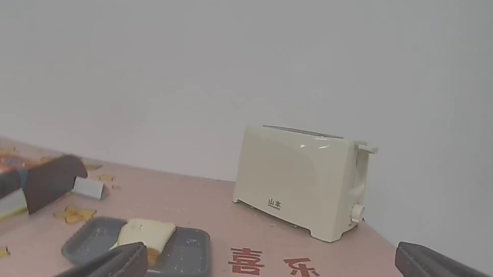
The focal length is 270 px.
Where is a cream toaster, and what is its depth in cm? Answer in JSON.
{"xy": [301, 178], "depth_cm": 41.9}
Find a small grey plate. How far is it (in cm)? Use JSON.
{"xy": [187, 263], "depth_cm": 26.8}
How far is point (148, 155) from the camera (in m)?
0.639
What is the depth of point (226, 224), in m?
0.400
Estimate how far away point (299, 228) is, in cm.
42.8
